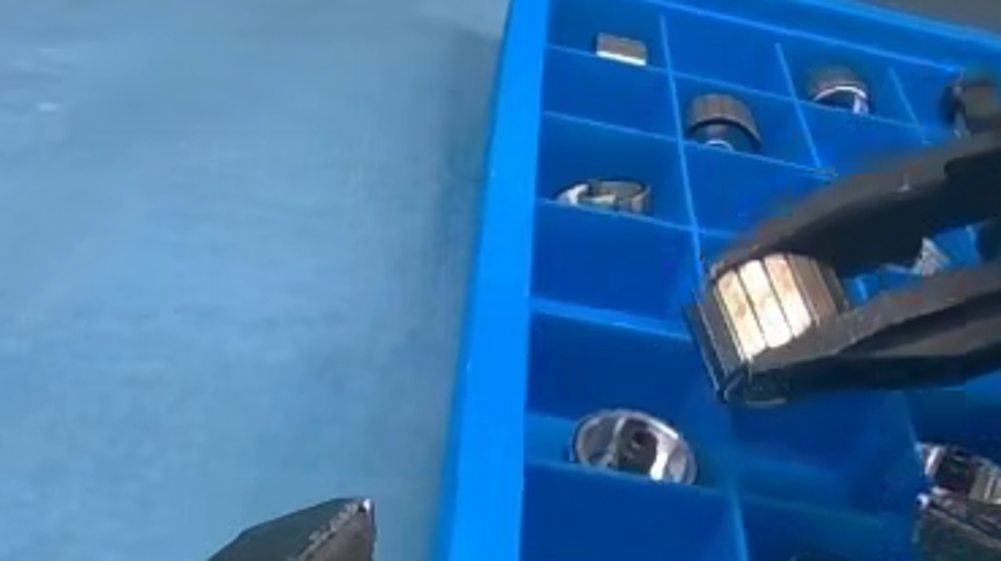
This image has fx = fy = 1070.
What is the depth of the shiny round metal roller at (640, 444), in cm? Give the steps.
Physical size ≈ 2.8 cm
Opposite edges: (576, 431), (693, 455)
Apparent size = sqrt((693 - 576)^2 + (455 - 431)^2) = 119 px
Depth = focal length * physical size / apparent size = 1070 * 2.8 / 119 = 25.2 cm
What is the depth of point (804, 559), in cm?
23.1
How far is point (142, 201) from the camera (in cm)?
32.9
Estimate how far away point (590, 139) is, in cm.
34.5
